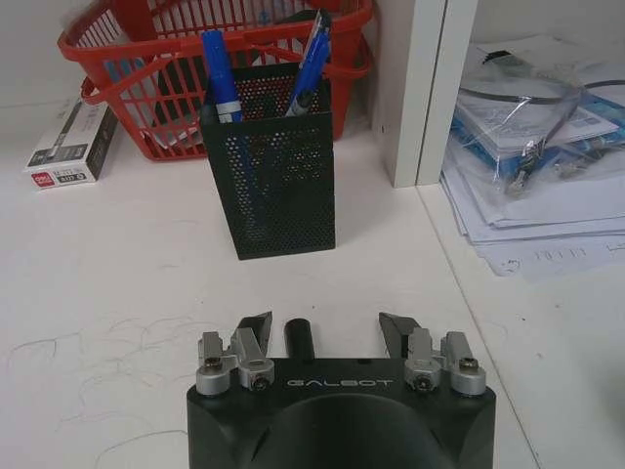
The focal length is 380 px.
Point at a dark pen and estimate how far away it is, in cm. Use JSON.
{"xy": [298, 338], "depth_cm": 21.9}
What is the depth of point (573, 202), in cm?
27.9
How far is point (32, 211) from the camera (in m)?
0.335
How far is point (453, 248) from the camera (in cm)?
27.2
